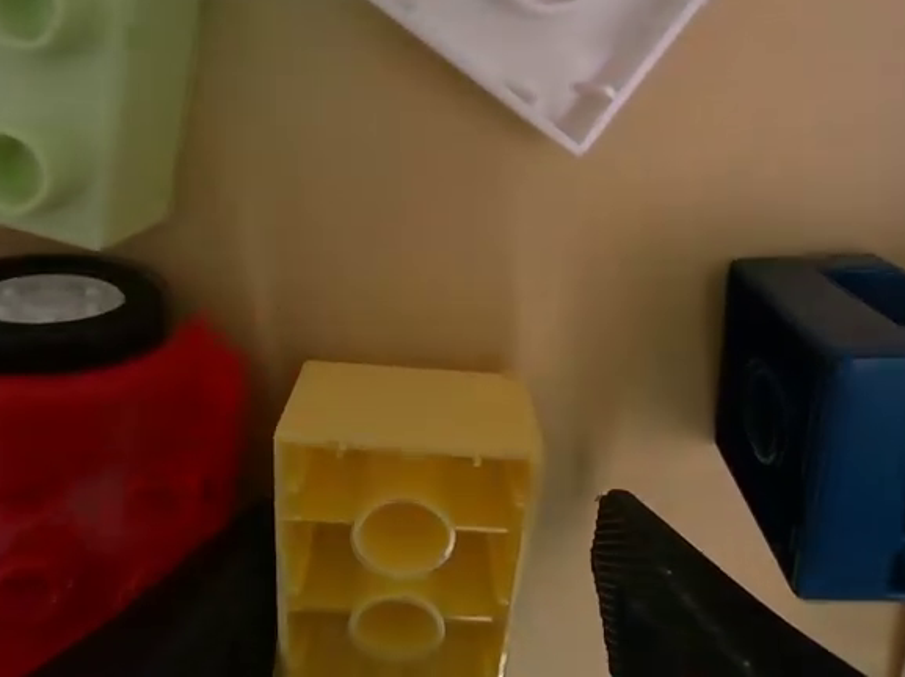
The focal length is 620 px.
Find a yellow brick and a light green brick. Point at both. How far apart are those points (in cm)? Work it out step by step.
Yellow brick: pixel (402, 535), depth ≈ 8.0 cm
Light green brick: pixel (66, 82), depth ≈ 6.0 cm
Difference in the image plane ≈ 6.1 cm
Depth difference = 8.0 - 6.0 = 2.0 cm
Straight-line distance = sqrt(difference in the image plane^2 + depth difference^2) = sqrt(6.1^2 + 2.0^2) = 6.4 cm
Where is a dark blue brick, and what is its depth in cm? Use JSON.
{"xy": [828, 428], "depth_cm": 6.3}
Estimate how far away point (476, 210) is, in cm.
8.5
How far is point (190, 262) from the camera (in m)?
0.088
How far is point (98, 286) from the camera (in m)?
0.078
